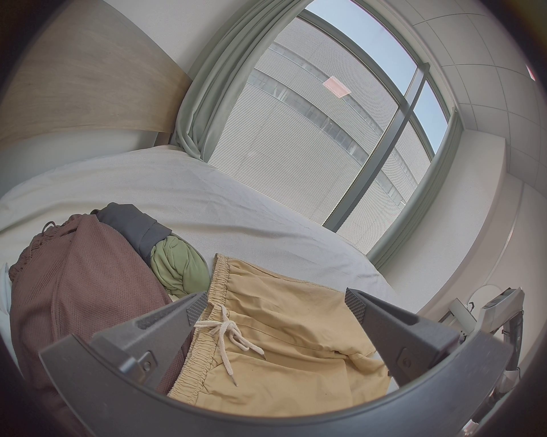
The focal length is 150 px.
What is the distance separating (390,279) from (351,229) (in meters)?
0.96

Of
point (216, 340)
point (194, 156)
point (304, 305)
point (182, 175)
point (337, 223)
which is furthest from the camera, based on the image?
point (337, 223)

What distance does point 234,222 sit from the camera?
0.51 meters

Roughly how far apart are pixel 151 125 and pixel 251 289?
944 millimetres

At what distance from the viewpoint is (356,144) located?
47.30 inches

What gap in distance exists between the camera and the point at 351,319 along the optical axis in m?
0.37

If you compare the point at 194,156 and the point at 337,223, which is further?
the point at 337,223

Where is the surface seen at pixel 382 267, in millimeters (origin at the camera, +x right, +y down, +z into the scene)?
(1454, 660, 1640)

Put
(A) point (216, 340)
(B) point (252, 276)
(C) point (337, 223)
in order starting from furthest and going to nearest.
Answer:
(C) point (337, 223)
(B) point (252, 276)
(A) point (216, 340)

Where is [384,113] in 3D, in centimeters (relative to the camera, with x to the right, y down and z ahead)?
(113.4, -107.4, 108.0)

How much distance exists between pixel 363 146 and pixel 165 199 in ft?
5.26

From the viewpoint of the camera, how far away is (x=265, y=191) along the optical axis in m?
1.27

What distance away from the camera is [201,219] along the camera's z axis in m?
0.41

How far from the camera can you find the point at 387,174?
1270mm

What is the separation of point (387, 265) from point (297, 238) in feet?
5.81

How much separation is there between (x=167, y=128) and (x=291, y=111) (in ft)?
2.96

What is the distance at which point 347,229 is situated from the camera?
147.3 centimetres

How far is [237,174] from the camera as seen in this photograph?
1162 millimetres

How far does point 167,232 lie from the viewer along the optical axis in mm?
255

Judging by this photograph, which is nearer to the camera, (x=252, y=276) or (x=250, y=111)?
(x=252, y=276)

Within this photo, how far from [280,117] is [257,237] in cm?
99.7

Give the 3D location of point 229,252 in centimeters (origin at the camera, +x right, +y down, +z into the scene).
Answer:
(-11.2, 8.7, 36.6)

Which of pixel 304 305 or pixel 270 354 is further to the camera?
pixel 304 305
